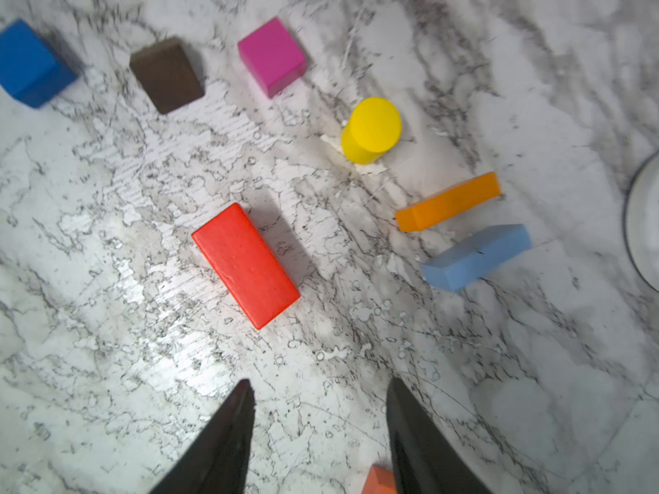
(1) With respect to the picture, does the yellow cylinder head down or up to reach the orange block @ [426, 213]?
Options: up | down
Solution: down
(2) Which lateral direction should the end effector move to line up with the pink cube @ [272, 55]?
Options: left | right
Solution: left
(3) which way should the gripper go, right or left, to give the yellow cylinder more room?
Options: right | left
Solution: left
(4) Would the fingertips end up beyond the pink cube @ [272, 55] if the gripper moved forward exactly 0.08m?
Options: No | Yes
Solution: No
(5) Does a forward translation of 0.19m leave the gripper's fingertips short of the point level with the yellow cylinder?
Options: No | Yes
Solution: No
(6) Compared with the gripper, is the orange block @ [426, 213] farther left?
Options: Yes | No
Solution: No
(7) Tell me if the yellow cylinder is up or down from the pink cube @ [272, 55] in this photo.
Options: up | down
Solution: down
